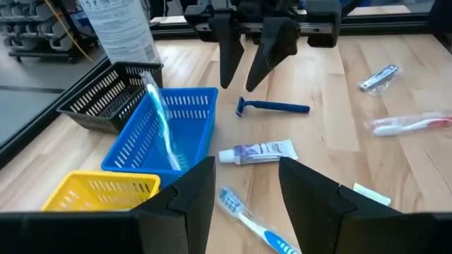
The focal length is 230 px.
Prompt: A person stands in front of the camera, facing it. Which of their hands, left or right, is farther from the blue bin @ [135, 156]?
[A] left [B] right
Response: A

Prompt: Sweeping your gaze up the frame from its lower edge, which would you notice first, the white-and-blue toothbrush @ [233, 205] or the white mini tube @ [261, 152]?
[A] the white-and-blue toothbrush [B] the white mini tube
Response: A

